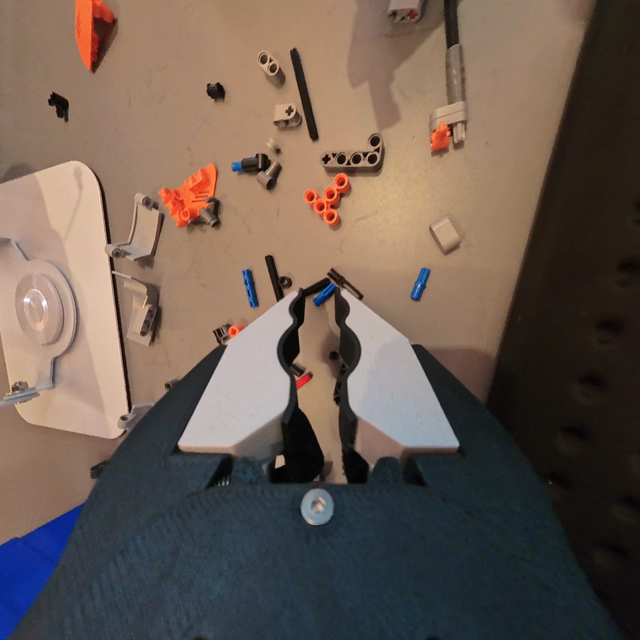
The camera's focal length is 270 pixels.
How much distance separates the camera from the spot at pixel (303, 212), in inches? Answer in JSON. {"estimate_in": 6.1}
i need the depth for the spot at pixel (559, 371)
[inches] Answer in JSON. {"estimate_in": 4.2}
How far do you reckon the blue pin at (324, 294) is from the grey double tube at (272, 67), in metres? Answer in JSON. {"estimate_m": 0.127}
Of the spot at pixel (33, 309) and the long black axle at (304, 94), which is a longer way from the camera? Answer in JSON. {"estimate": "spot at pixel (33, 309)"}
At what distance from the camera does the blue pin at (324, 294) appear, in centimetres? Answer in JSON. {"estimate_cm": 15.2}
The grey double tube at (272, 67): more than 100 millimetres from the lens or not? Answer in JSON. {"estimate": true}
